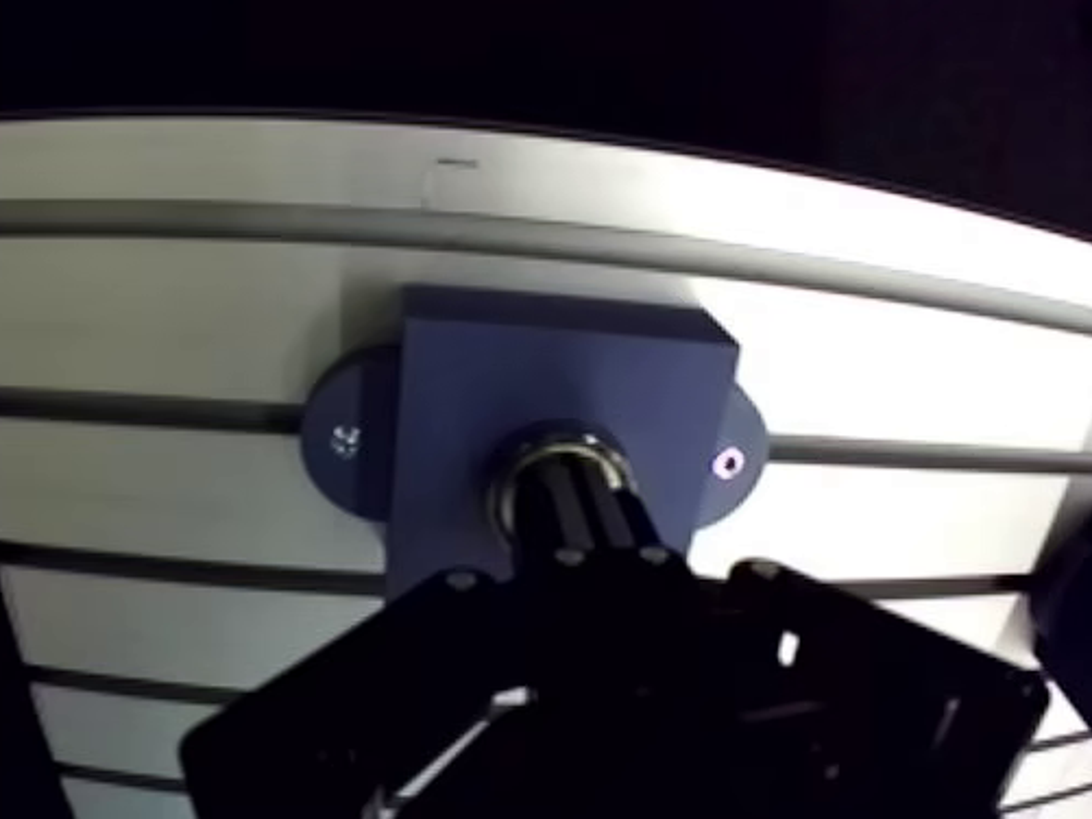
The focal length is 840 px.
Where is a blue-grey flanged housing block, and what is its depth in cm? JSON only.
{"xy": [563, 367], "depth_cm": 17.7}
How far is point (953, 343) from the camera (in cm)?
20.2
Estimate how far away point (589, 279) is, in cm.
19.3
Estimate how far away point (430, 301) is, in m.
0.182
